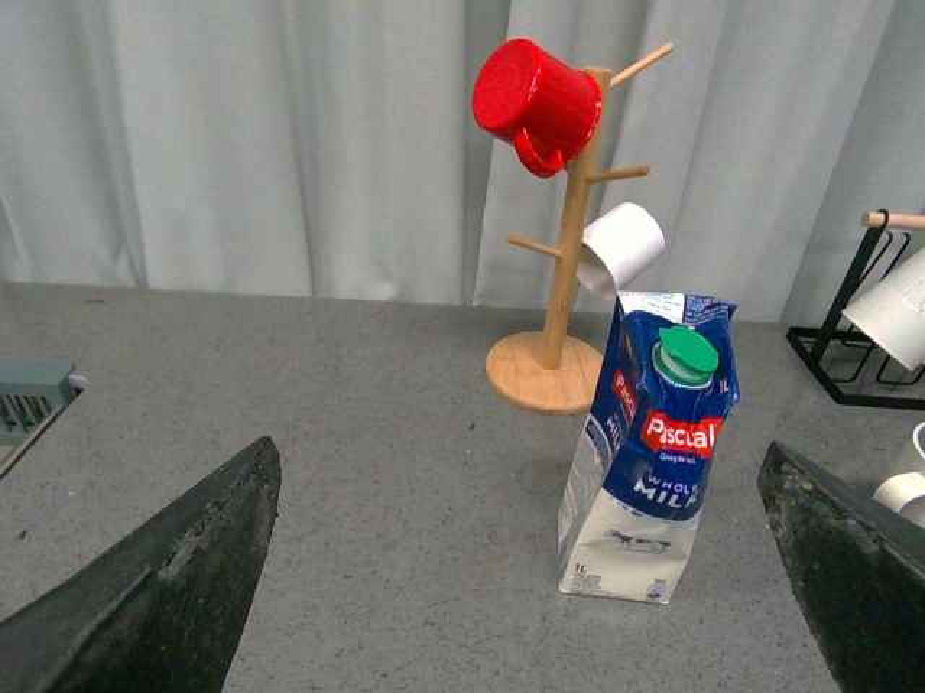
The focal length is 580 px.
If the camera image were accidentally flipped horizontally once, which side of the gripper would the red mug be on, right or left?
left

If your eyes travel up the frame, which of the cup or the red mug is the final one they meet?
the red mug

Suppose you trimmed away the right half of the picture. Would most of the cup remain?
no

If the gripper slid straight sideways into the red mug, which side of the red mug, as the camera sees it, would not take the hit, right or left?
right

